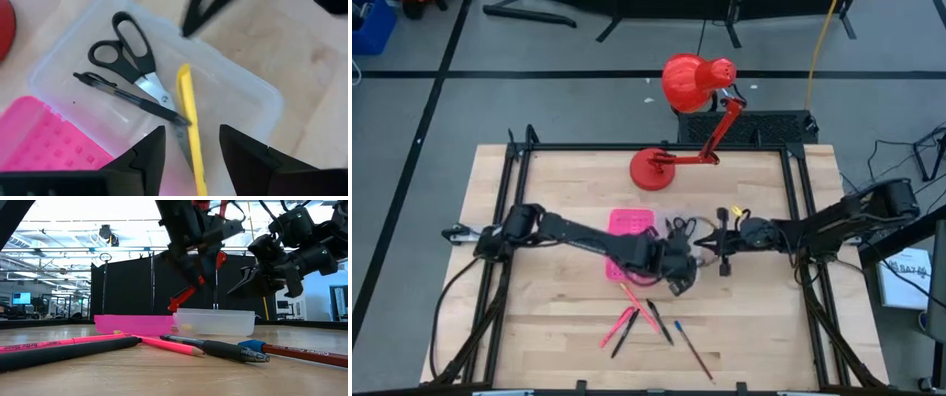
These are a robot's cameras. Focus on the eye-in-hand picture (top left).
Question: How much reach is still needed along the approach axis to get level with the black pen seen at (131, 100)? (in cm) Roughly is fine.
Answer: 8 cm

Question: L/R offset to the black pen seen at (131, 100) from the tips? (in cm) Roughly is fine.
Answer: 6 cm left

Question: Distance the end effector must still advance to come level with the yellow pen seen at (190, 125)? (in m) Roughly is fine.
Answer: 0.06 m

